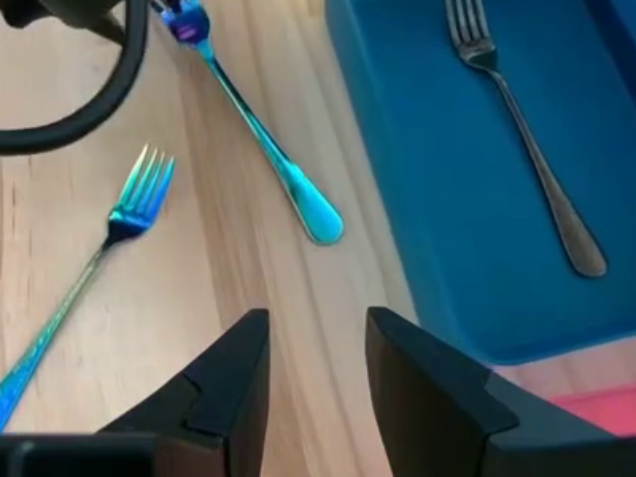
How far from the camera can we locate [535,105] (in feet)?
1.06

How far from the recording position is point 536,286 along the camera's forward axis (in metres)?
0.29

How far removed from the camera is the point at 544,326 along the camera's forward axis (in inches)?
11.04

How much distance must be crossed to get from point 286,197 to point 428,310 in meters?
0.10

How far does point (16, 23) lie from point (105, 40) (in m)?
0.11

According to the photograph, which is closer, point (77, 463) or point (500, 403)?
point (77, 463)

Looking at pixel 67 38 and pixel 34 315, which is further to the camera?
pixel 67 38

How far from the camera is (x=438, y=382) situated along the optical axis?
2.88 inches

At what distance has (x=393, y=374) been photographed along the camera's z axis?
8.8 centimetres

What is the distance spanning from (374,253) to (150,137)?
0.15m

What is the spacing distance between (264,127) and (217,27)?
0.08 meters

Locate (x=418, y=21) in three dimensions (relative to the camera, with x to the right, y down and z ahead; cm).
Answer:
(6.4, -14.0, 33.7)

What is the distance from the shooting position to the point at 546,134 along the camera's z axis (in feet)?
1.04

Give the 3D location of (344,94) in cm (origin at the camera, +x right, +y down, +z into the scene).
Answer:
(1.5, -8.8, 31.6)

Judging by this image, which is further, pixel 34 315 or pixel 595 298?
pixel 595 298

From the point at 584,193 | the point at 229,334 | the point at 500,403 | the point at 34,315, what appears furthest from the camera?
the point at 584,193

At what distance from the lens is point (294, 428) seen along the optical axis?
25.3 cm

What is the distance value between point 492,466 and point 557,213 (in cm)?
26.7

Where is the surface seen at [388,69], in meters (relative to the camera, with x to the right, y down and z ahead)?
(0.043, -0.105, 0.324)

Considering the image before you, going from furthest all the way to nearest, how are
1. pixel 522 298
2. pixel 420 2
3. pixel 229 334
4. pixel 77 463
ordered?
pixel 420 2
pixel 522 298
pixel 229 334
pixel 77 463

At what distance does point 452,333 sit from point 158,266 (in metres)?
0.15

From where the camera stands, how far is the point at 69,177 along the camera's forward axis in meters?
0.28

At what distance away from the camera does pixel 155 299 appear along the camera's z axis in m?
0.27
